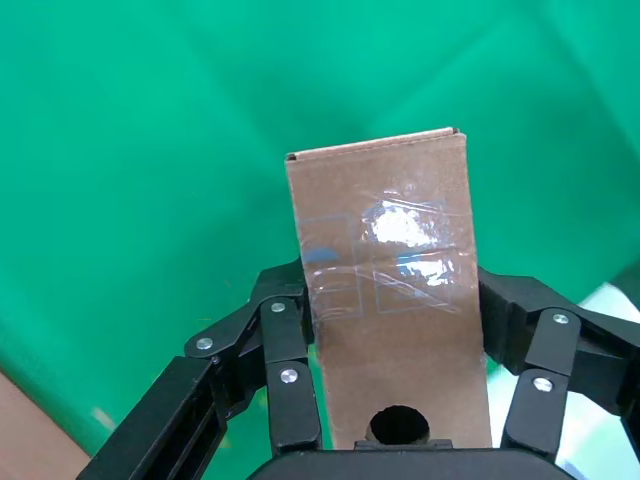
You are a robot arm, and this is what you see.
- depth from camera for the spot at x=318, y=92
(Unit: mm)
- Around 359 millimetres.
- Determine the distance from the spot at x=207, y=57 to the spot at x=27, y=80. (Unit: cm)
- Around 12.9 centimetres.
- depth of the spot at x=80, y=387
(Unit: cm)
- Around 38.5 centimetres.
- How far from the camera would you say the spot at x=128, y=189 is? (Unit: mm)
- Around 355 millimetres.
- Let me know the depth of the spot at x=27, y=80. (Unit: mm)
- Around 331 millimetres.
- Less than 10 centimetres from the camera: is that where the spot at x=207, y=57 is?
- No.
